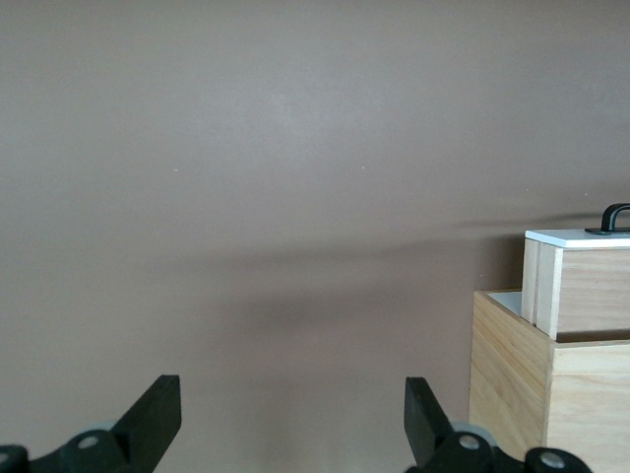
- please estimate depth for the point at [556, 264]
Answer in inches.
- About 16.7 inches
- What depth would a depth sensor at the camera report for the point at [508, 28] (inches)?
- About 21.3 inches
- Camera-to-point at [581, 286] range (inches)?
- About 16.7 inches
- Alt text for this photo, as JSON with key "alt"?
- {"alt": "Two black gripper fingers in front of a plain wall, with light wooden boxes on the right"}
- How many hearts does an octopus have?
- Three hearts
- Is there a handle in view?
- Yes, there is a black handle at the right edge.
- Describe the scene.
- A plain greyish-brown wall with soft shadows fills most of the view. On the right, a light wooden box with a white top and a black handle sits in or on a larger wooden box. Two black gripper fingers reach in from the bottom.
